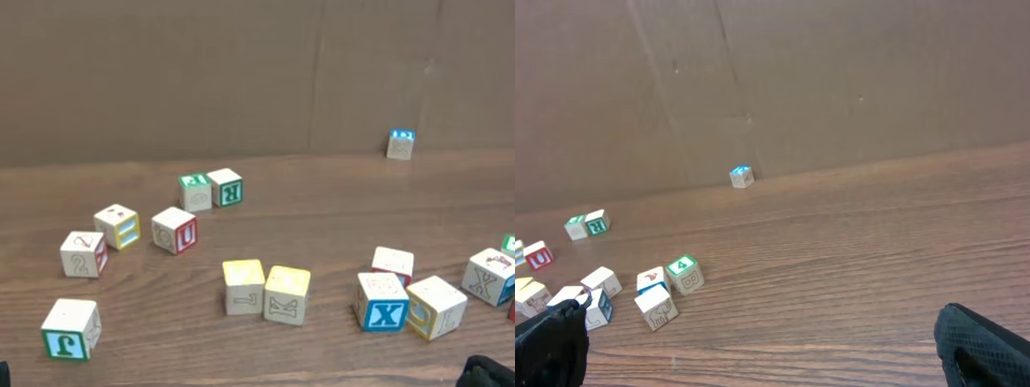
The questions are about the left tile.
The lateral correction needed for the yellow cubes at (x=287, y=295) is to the right.
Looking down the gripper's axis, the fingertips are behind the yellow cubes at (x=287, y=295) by 202 millimetres.
